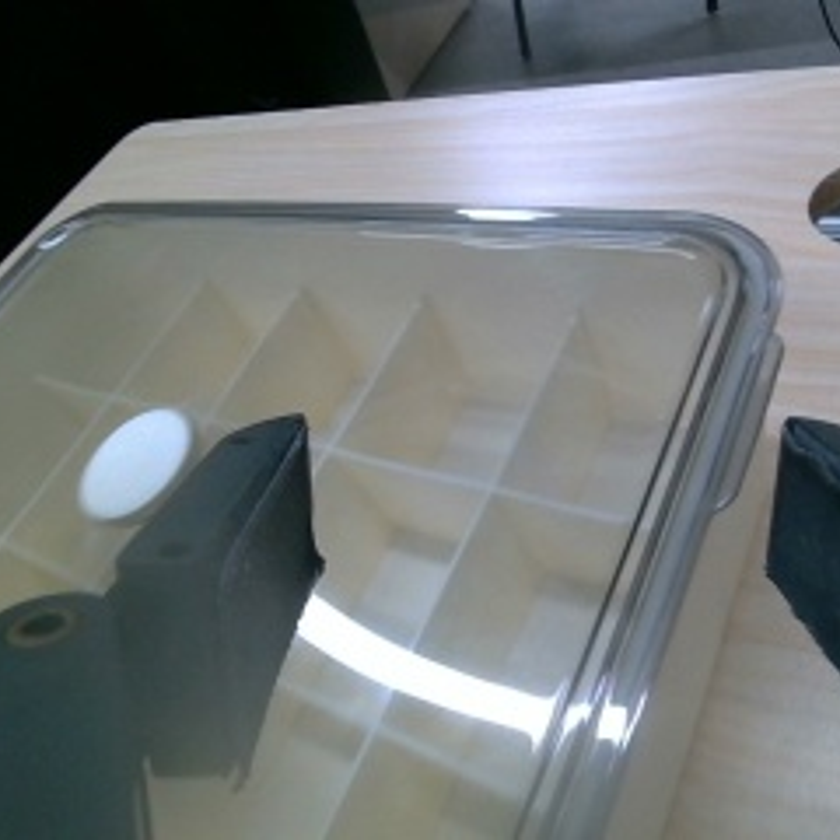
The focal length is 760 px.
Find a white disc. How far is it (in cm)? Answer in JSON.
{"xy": [138, 463], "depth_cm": 20.2}
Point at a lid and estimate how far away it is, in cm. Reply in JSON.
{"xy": [435, 351], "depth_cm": 25.7}
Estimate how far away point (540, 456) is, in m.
0.215
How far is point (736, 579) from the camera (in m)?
0.199
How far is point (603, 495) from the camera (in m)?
0.241
